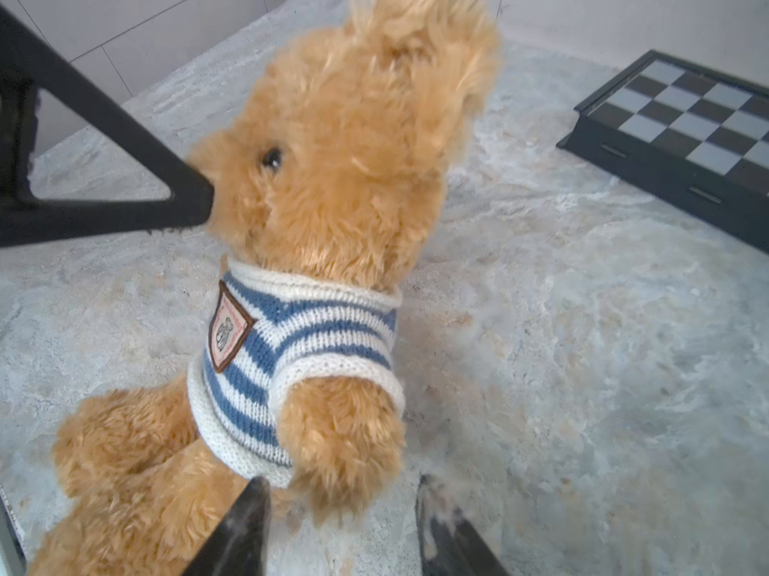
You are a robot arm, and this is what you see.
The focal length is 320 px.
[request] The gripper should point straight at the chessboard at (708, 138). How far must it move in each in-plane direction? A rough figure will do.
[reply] 12 in right and 3 in up
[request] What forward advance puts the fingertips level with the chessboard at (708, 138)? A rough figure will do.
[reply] Around 9 in
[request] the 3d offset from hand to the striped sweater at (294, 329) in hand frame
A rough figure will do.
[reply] 1 in left, 1 in up and 2 in forward
